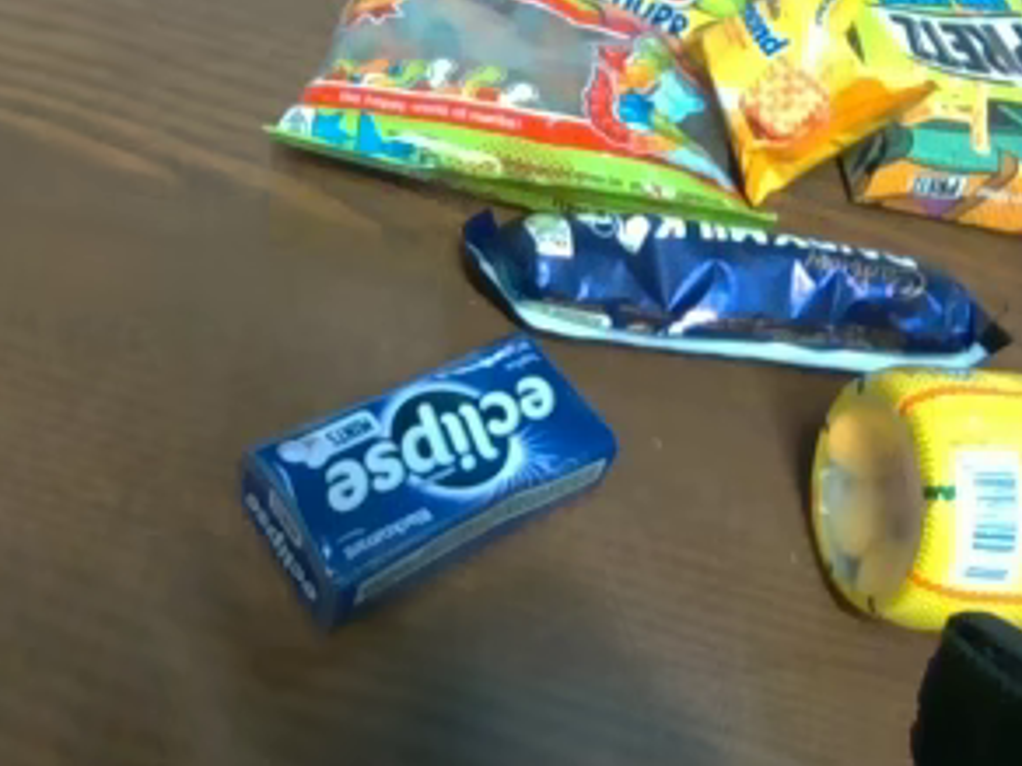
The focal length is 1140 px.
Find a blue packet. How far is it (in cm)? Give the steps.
Pixel: (673, 285)
Edges: (470, 259), (994, 322)
Apparent span = √((994 - 470)² + (322 - 259)²) = 528 px
Real span ≈ 14.5 cm
Distance from the camera = focal length · real span / apparent span = 1140 · 14.5 / 528 = 31.3 cm
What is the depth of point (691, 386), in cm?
30.3
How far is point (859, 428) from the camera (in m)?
0.256
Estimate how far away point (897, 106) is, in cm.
34.6
